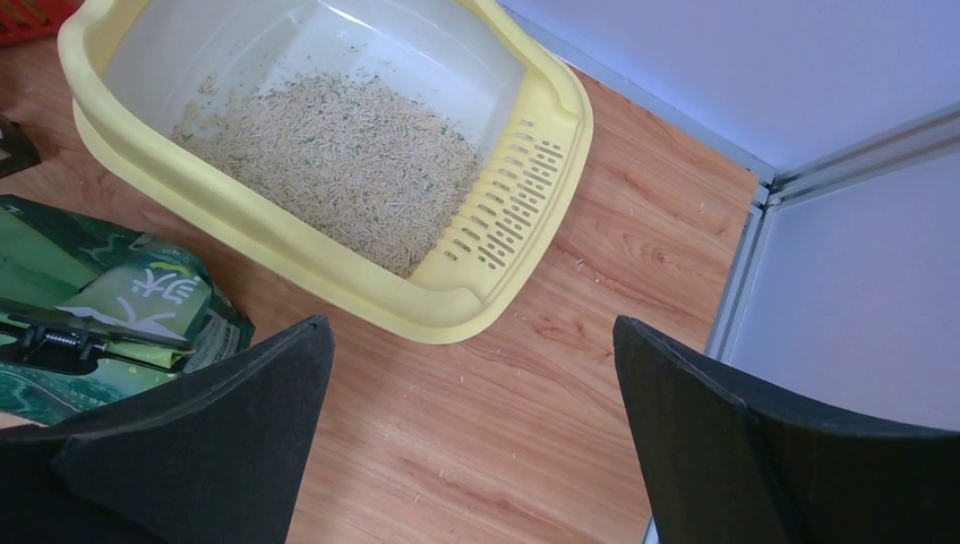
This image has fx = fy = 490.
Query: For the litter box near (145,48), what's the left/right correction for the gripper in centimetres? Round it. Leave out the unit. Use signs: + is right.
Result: -24
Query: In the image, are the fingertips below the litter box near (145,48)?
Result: yes
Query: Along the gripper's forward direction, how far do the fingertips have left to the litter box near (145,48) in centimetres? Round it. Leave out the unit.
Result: 28
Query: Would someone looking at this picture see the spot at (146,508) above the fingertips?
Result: no
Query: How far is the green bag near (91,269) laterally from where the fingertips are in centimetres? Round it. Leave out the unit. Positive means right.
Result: -21
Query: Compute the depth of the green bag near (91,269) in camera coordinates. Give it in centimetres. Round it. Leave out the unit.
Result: 27
